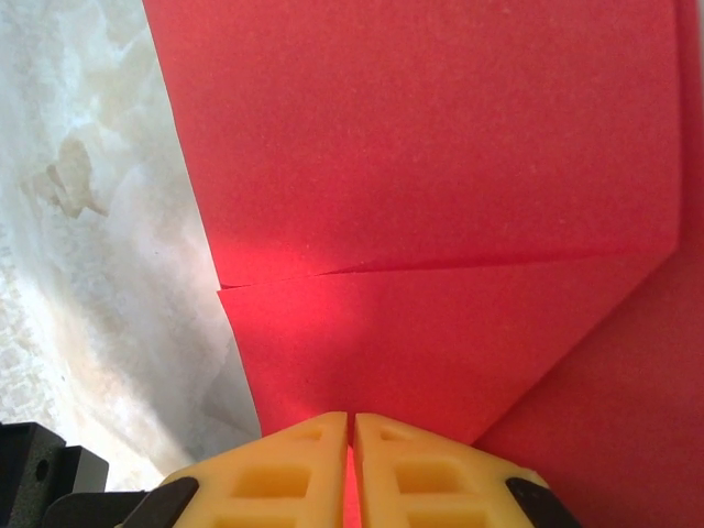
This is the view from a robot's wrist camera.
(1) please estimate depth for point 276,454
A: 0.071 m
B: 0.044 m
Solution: A: 0.071 m
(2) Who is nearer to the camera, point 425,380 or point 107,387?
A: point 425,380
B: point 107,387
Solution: A: point 425,380
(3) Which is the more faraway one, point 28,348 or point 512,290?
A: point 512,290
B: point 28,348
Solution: B: point 28,348
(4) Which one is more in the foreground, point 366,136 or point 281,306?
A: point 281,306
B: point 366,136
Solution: B: point 366,136
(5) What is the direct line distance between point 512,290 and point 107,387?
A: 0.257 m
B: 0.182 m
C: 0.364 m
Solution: B: 0.182 m
